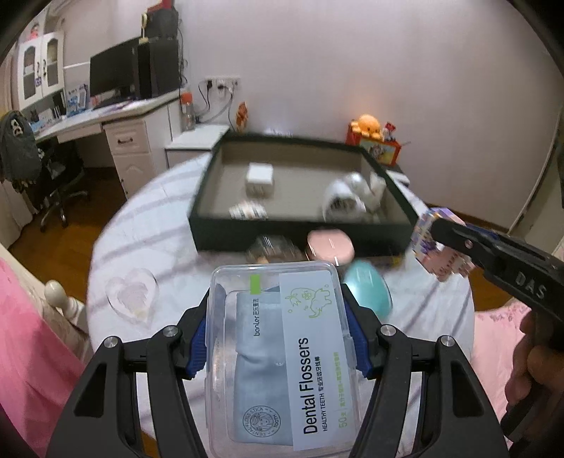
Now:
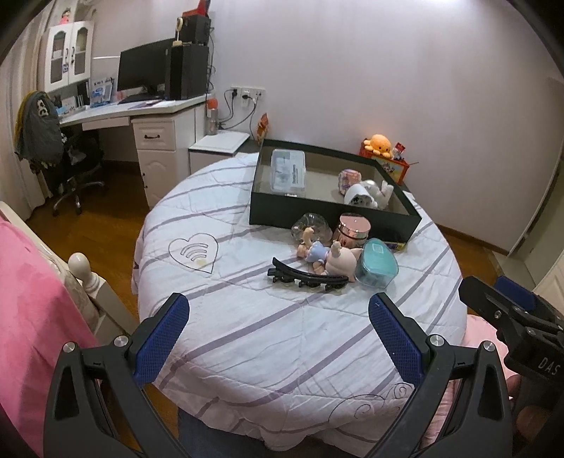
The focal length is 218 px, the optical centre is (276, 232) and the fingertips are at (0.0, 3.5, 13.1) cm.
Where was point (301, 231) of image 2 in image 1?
[256, 260]
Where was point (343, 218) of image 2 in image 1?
[313, 240]
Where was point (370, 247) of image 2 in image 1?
[353, 275]
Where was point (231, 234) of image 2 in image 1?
[173, 270]
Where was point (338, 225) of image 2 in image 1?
[307, 248]
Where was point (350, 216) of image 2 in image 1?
[323, 236]
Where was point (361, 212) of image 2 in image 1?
[340, 227]
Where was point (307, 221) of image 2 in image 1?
[262, 247]
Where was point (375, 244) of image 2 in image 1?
[361, 270]
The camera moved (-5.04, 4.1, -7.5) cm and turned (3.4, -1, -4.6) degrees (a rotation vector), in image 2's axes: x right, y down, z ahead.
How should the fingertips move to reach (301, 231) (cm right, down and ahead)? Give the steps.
Same point in image 1: (256, 260)
Lens distortion: small
Corrected for the turn = (256, 260) rotated by (-3.4, 1, 4.6) degrees = (257, 272)
Parallax in x = 257 - 301 = -44 px
Pixels from centre = 257 - 276 = -19 px
Depth = (focal length × move right - pixels from centre × move ahead) / parallax = (218 × (-5.04) - (-19) × (-7.5)) / (-44) = (-1098.72 - 142.5) / (-44) = -1241.22 / (-44) = 28.2 cm
Right of the camera = (x - centre x) × depth / focal length = (301 - 276) × 28.2 / 218 = 3.2 cm
Down from the camera = (y - centre y) × depth / focal length = (231 - 232) × 28.2 / 218 = -0.1 cm
From the fingertips = (right, down, depth) - fingertips = (3.2, -0.1, 28.2) - (0.0, 3.5, 13.1) = (3.2, -3.6, 15.1) cm
Between the fingers? no
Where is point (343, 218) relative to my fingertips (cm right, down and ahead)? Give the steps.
Same point in image 1: (313, 240)
Lens distortion: small
Corrected for the turn = (313, 240) rotated by (-3.4, 1, 4.6) degrees = (316, 256)
Parallax in y = 256 - 218 = 38 px
Pixels from centre = 256 - 232 = 24 px
Depth = (focal length × move down - pixels from centre × move ahead) / parallax = (218 × 4.1 - 24 × (-7.5)) / 38 = (893.8 - (-180)) / 38 = 1073.8 / 38 = 28.3 cm
Right of the camera ≈ 9.0 cm
Down from the camera ≈ -1.8 cm
From the fingertips = (right, down, depth) - fingertips = (9.0, -1.8, 28.3) - (0.0, 3.5, 13.1) = (9.0, -5.3, 15.2) cm
Between the fingers? no
